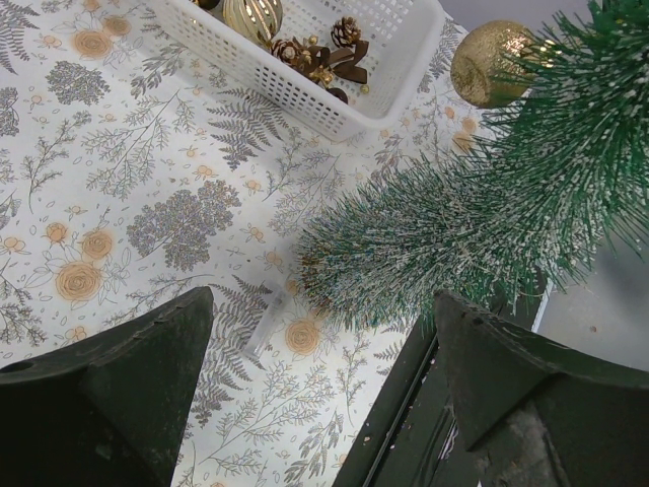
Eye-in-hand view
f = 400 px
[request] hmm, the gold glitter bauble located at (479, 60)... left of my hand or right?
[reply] right
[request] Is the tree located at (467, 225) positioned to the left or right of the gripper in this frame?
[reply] right
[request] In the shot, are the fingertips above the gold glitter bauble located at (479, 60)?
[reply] no
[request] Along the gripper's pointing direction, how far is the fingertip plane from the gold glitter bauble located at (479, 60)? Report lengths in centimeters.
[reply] 9.2 centimeters
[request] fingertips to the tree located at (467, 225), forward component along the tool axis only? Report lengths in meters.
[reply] 0.059 meters
